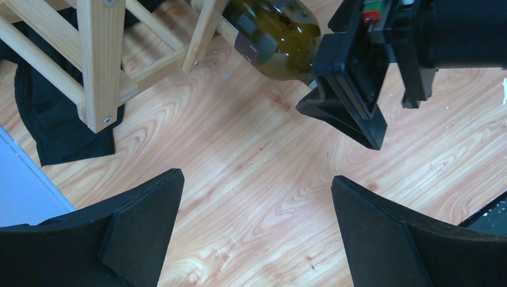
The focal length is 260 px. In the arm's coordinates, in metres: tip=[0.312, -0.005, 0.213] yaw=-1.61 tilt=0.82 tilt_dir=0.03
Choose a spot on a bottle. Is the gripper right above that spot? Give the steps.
Bottle: at (269, 28)
Going straight down, the gripper lands at: (268, 151)
Error right in the picture: about 0.002 m
Error up in the picture: about 0.119 m
Picture right, in the arm's axes = (cos(yaw), sin(yaw)) = (cos(-1.61), sin(-1.61)) = (-0.039, -0.999)
Picture up, in the arm's axes = (-sin(yaw), cos(yaw)) = (0.999, -0.039)
Move = error right * picture right + error up * picture up = 0.002 * (-0.039, -0.999) + 0.119 * (0.999, -0.039) = (0.119, -0.007) m
New position = tip + move = (0.312, -0.005) + (0.119, -0.007) = (0.431, -0.012) m
Length of the move = sqrt(0.119^2 + (-0.007)^2) = 0.119 m
Lined up (within 0.02 m)? 0.119 >= 0.02, so no
